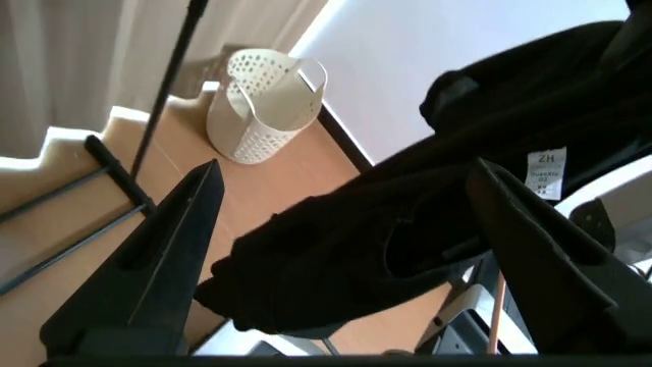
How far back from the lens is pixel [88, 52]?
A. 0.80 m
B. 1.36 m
A
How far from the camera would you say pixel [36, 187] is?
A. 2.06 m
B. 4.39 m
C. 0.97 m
C
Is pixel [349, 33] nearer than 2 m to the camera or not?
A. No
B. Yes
B
